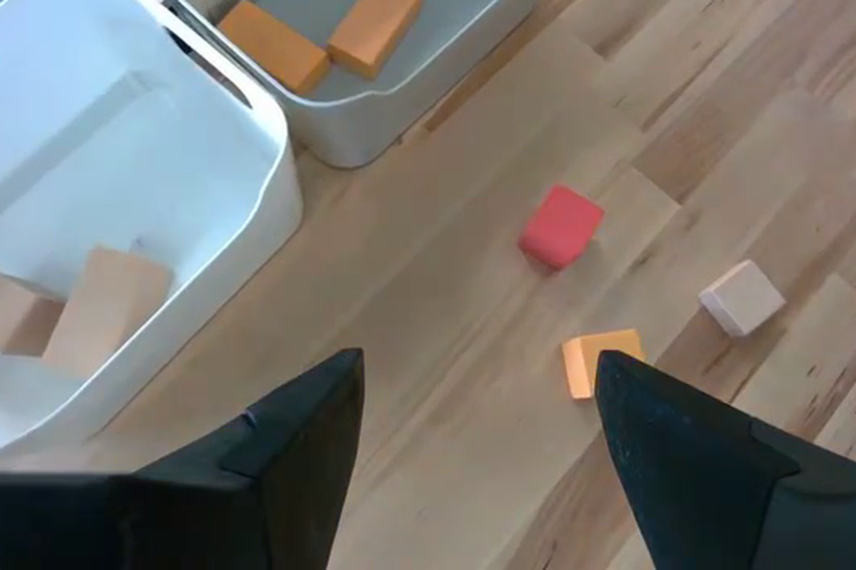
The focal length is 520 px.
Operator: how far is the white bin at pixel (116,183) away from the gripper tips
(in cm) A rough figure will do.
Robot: 27cm
